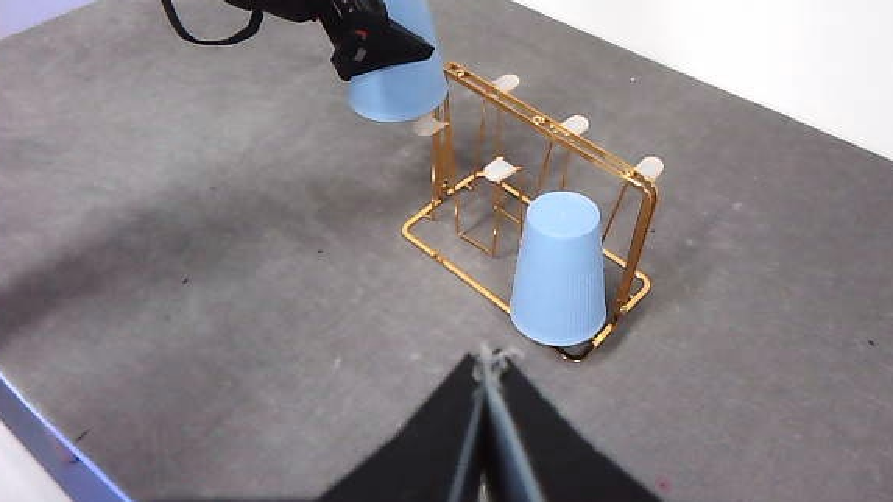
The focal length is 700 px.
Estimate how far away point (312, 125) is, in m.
0.80
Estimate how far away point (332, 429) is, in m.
0.56
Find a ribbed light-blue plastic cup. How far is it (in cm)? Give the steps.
Pixel: (558, 292)
Opposite edges: (557, 192), (557, 345)
Apparent span = 345 - 192 = 153 px
Physical span ≈ 12.6 cm
Depth = focal length * physical span / apparent span = 700 * 12.6 / 153 = 57.6 cm
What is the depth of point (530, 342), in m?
0.62
